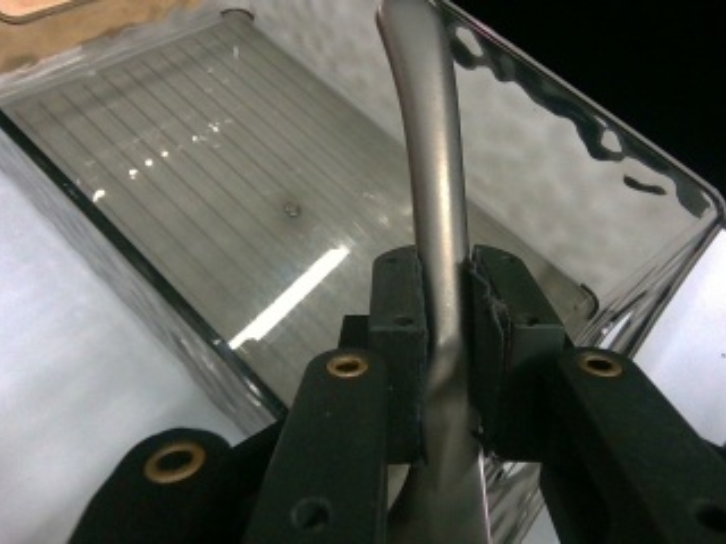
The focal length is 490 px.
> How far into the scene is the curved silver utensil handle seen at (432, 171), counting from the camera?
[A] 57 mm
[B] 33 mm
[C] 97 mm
[C] 97 mm
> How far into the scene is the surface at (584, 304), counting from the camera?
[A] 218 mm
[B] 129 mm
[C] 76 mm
[A] 218 mm
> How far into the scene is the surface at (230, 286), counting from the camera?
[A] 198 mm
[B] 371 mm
[A] 198 mm
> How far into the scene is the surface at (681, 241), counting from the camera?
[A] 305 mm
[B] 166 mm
[B] 166 mm
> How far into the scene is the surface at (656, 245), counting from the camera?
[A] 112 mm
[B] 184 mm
[B] 184 mm
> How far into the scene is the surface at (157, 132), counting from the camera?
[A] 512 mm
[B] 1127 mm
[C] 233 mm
[C] 233 mm
